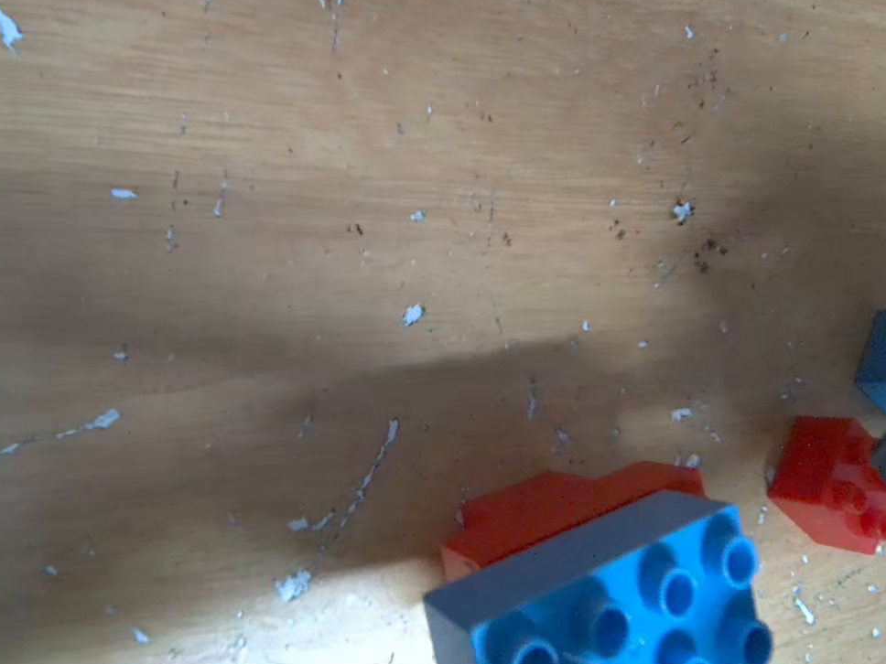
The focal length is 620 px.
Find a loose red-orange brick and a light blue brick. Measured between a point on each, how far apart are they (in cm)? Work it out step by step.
Loose red-orange brick: pixel (826, 494), depth ≈ 19.7 cm
Light blue brick: pixel (606, 637), depth ≈ 11.2 cm
Gap across the image ≈ 10.0 cm
Depth gap = 19.7 - 11.2 = 8.5 cm
Straight-line distance = sqrt(gap across the image^2 + depth gap^2) = sqrt(10.0^2 + 8.5^2) = 13.1 cm
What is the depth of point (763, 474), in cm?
21.2
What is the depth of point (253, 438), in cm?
14.6
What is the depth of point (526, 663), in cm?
10.8
